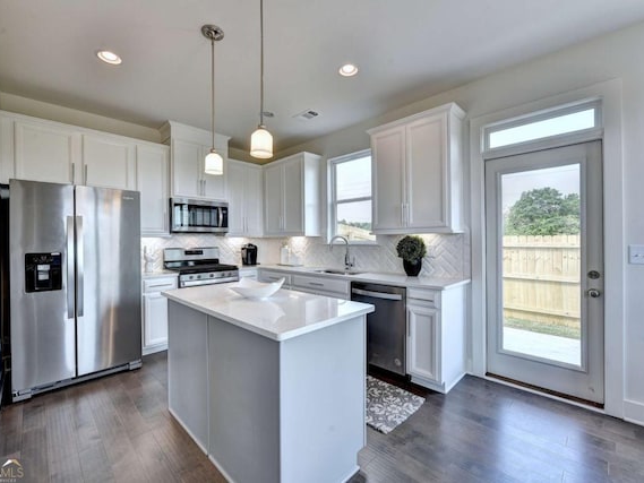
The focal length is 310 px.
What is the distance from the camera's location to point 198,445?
1988mm

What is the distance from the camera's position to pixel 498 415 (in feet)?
7.72

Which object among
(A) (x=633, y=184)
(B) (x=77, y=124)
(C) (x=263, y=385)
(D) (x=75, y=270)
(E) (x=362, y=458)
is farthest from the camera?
(B) (x=77, y=124)

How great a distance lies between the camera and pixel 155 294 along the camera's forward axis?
3546 millimetres

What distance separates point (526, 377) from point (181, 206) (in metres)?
4.18

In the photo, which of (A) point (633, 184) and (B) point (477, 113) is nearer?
(A) point (633, 184)

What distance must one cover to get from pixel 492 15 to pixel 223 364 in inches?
112

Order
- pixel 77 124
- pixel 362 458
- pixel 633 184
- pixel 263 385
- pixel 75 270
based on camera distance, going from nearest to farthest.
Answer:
pixel 263 385
pixel 362 458
pixel 633 184
pixel 75 270
pixel 77 124

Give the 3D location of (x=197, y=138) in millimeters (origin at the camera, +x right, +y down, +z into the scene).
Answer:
(-1678, -1385, 4115)

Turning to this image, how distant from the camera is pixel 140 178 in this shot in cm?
371

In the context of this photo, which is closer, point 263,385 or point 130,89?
point 263,385

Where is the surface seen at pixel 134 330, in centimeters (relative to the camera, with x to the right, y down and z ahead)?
(-194, 92, 314)

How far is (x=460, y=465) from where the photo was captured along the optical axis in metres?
1.85

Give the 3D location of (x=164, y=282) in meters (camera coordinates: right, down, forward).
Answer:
(-1.87, 0.48, 3.61)

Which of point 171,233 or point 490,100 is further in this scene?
point 171,233

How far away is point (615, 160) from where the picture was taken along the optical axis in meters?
2.33

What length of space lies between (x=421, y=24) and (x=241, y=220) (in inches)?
135

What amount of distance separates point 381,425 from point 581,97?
292 cm

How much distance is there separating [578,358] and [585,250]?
34.4 inches

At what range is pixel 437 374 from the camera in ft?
8.81

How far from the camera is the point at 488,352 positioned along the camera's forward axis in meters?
3.00

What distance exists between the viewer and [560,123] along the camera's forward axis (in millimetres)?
2603

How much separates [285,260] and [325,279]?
146 cm
